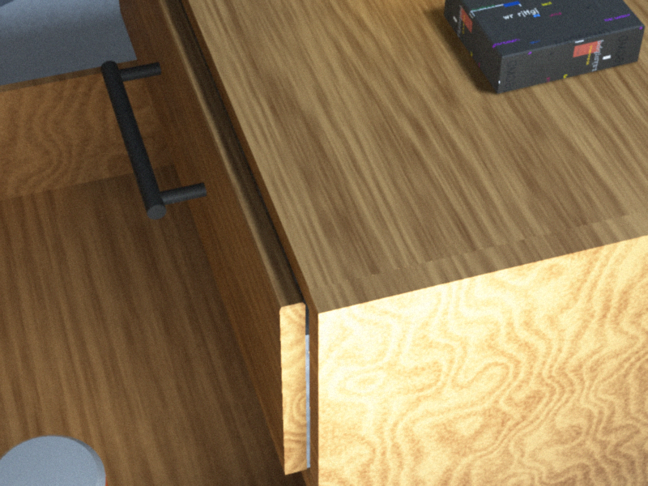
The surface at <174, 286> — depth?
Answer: 39.2 inches
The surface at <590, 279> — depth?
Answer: 24.7 inches
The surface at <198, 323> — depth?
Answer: 38.2 inches
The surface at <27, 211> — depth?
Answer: 41.3 inches
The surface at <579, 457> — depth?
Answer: 29.1 inches
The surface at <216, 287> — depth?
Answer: 39.2 inches
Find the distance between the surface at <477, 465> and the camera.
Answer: 28.0 inches
